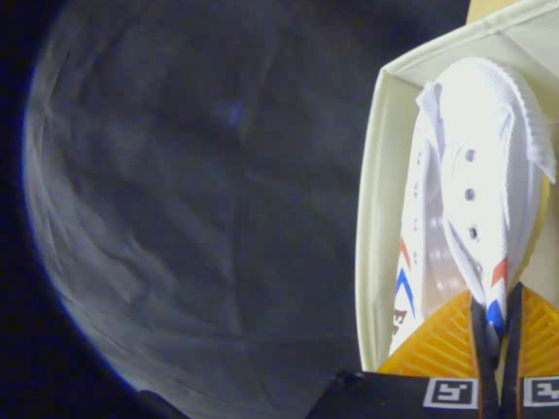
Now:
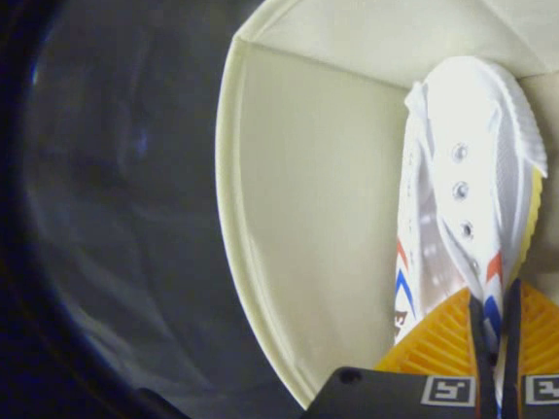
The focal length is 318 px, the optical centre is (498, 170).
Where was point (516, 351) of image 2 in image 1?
on the gripper
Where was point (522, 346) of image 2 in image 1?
on the gripper
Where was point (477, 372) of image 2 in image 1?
on the gripper
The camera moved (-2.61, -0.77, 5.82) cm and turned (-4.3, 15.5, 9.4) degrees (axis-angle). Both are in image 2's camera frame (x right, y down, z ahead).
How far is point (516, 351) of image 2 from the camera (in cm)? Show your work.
Same point in image 1: it moves with the camera, so can't triangulate
Estimated depth ≈ 8.7 cm
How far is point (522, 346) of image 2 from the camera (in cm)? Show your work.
Same point in image 1: it moves with the camera, so can't triangulate
Estimated depth ≈ 8.9 cm
